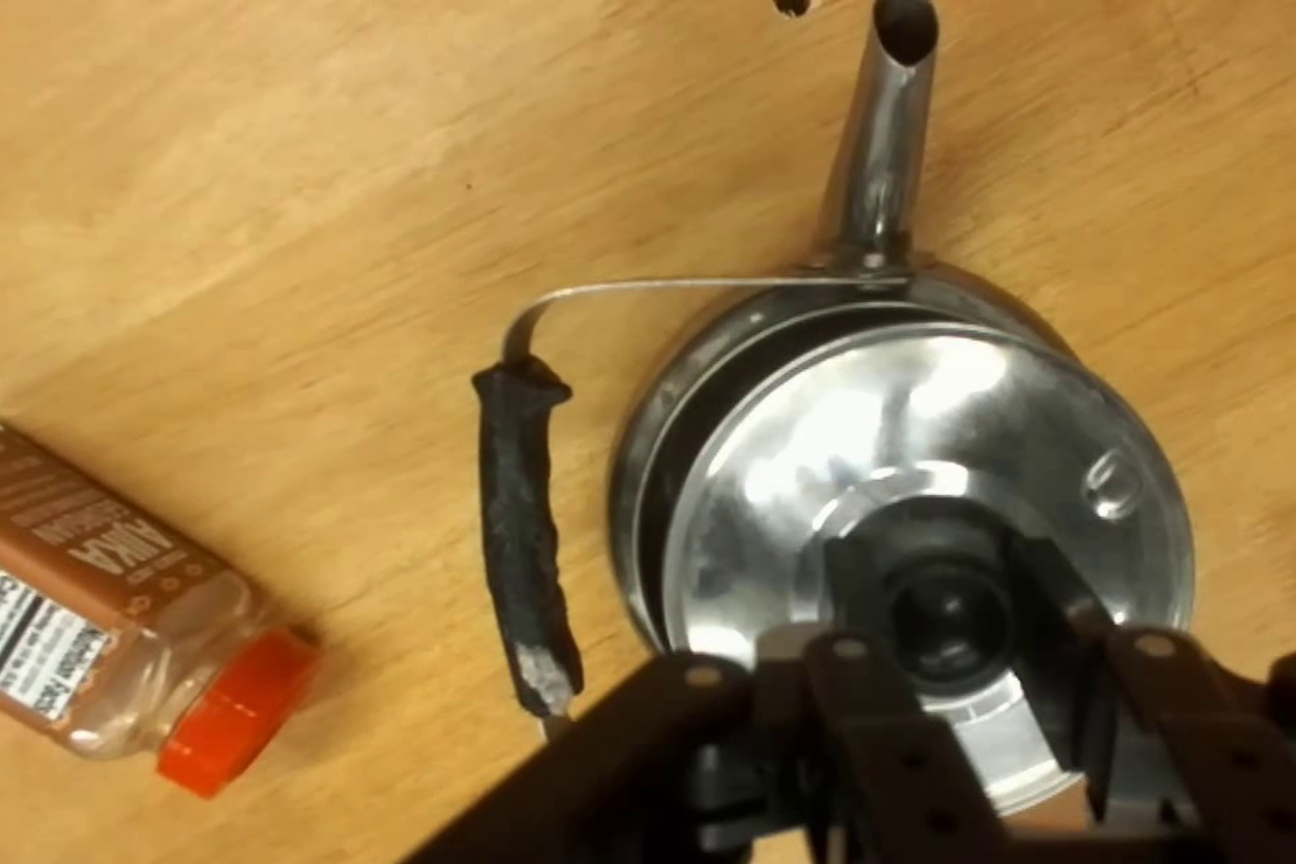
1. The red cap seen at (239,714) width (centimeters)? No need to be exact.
2
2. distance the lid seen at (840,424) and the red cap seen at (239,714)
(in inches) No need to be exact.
6
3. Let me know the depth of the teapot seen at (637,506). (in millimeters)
190
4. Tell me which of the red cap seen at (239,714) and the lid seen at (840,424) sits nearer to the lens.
lid
